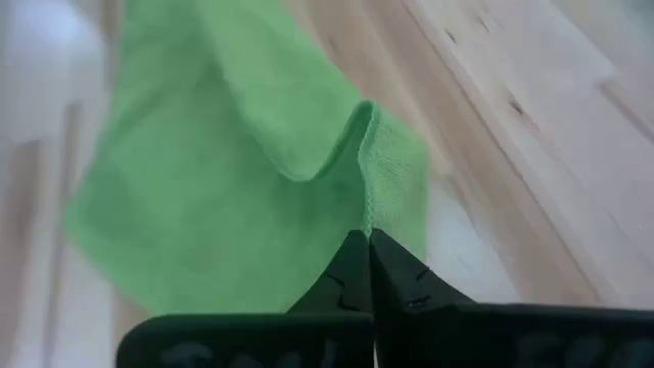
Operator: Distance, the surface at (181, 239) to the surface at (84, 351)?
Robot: 0.078 m
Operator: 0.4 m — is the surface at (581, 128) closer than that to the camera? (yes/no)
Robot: Yes
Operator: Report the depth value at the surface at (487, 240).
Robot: 0.179 m
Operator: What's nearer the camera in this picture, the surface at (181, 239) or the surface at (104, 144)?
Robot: The surface at (181, 239)
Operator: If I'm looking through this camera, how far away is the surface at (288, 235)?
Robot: 0.196 m
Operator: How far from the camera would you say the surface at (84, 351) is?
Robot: 0.184 m
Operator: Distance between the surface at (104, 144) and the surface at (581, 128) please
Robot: 0.329 m
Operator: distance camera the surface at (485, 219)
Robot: 0.184 m
